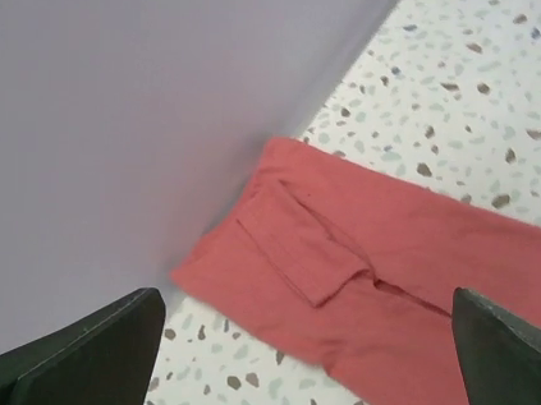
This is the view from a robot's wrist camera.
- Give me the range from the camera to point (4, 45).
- ~454 mm
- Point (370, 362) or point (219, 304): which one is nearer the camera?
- Point (370, 362)
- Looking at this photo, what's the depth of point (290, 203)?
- ~628 mm
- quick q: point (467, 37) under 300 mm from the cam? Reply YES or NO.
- NO
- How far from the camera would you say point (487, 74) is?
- ~623 mm
